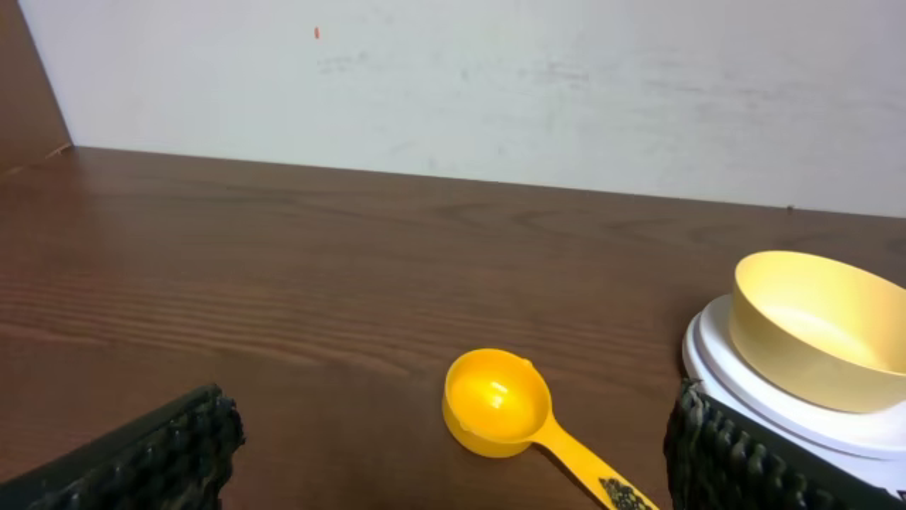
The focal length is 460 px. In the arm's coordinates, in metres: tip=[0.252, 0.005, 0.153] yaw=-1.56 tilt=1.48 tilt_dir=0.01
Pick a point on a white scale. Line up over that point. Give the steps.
White scale: pixel (854, 439)
Where the gripper would land: below the image
Error right in the image ≈ 0.235 m
Error up in the image ≈ 0.103 m
Image right, in the arm's axes = (cos(yaw), sin(yaw)) = (cos(-1.56), sin(-1.56)) = (0.011, -1.000)
Image up, in the arm's axes = (-sin(yaw), cos(yaw)) = (1.000, 0.011)
Move = error right × image right + error up × image up = 0.235 × (0.011, -1.000) + 0.103 × (1.000, 0.011) = (0.106, -0.234) m
Target = tip + move = (0.252, 0.005) + (0.106, -0.234) = (0.358, -0.229) m
Distance to move = √(0.106² + (-0.234)²) = 0.257 m
Lined up before moving (within 0.02 m)? 0.257 ≥ 0.02, so no
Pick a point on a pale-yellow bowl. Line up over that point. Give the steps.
Pale-yellow bowl: pixel (818, 312)
Where the gripper would land: below the image
Error right in the image ≈ 0.263 m
Error up in the image ≈ 0.190 m
Image right, in the arm's axes = (cos(yaw), sin(yaw)) = (cos(-1.56), sin(-1.56)) = (0.011, -1.000)
Image up, in the arm's axes = (-sin(yaw), cos(yaw)) = (1.000, 0.011)
Move = error right × image right + error up × image up = 0.263 × (0.011, -1.000) + 0.190 × (1.000, 0.011) = (0.193, -0.261) m
Target = tip + move = (0.252, 0.005) + (0.193, -0.261) = (0.445, -0.256) m
Distance to move = √(0.193² + (-0.261)²) = 0.325 m
Lined up before moving (within 0.02 m)? 0.325 ≥ 0.02, so no
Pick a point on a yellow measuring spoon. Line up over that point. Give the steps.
Yellow measuring spoon: pixel (499, 412)
Where the gripper would land: below the image
Error right in the image ≈ 0.037 m
Error up in the image ≈ 0.131 m
Image right, in the arm's axes = (cos(yaw), sin(yaw)) = (cos(-1.56), sin(-1.56)) = (0.011, -1.000)
Image up, in the arm's axes = (-sin(yaw), cos(yaw)) = (1.000, 0.011)
Move = error right × image right + error up × image up = 0.037 × (0.011, -1.000) + 0.131 × (1.000, 0.011) = (0.131, -0.036) m
Target = tip + move = (0.252, 0.005) + (0.131, -0.036) = (0.383, -0.031) m
Distance to move = √(0.131² + (-0.036)²) = 0.136 m
Lined up before moving (within 0.02 m)? 0.136 ≥ 0.02, so no
